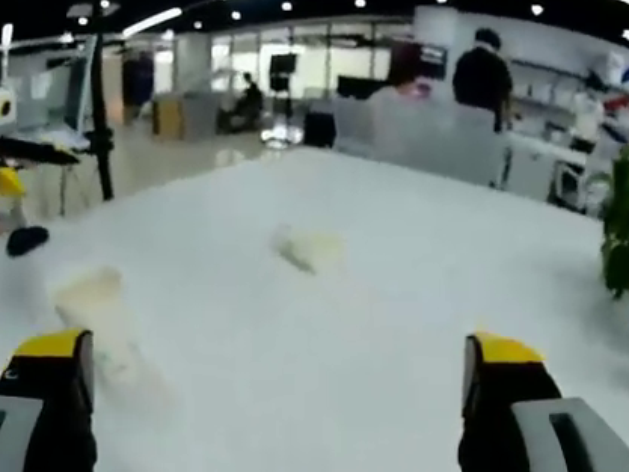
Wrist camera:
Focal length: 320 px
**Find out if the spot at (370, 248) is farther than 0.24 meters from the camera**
Yes

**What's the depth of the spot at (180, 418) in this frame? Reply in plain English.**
The photo places the spot at (180, 418) at a depth of 0.238 meters.

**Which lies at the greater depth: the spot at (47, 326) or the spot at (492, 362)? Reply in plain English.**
Seen from the camera, of the spot at (47, 326) and the spot at (492, 362) the further one is the spot at (47, 326).

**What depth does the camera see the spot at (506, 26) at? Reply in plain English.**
The spot at (506, 26) lies at roughly 3.403 meters from the camera.

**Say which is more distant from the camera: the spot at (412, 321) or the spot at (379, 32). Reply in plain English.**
Between the spot at (412, 321) and the spot at (379, 32), the more distant from the lens is the spot at (379, 32).

